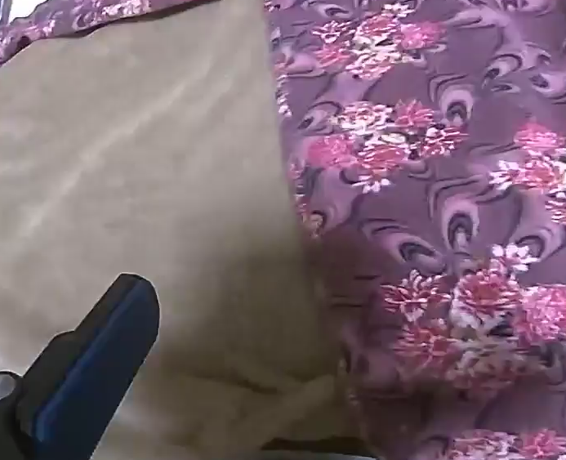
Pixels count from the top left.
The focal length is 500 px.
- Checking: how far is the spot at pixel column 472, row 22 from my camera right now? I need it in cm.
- 20.1 cm.
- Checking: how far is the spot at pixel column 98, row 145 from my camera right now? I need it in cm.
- 31.3 cm.
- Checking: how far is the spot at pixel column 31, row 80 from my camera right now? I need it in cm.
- 42.5 cm.
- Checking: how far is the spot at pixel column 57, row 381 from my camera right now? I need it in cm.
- 7.5 cm.
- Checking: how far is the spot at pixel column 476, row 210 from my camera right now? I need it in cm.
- 16.2 cm.
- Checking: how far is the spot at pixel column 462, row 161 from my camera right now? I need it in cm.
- 17.5 cm.
